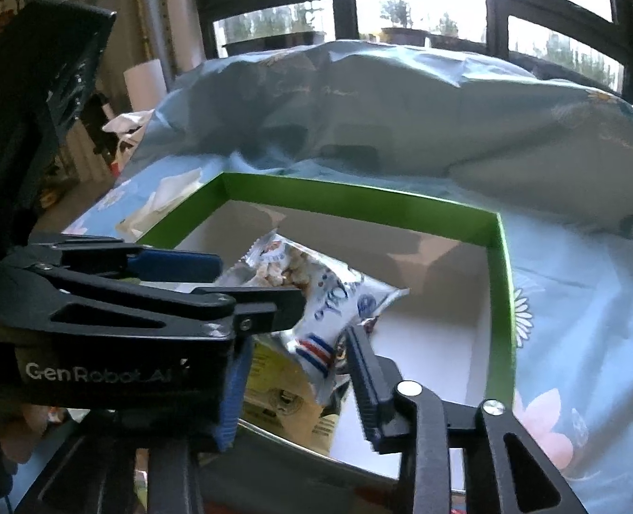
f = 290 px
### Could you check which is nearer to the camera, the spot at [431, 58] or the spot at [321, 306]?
The spot at [321, 306] is nearer.

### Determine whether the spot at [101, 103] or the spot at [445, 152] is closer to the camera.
It looks like the spot at [445, 152] is nearer.

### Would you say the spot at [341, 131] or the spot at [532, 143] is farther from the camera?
The spot at [341, 131] lies farther out.

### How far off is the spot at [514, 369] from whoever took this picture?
105 millimeters.

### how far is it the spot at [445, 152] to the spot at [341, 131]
Straight line: 169 millimeters.

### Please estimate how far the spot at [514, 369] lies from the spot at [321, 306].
Somewhere around 97 millimeters.

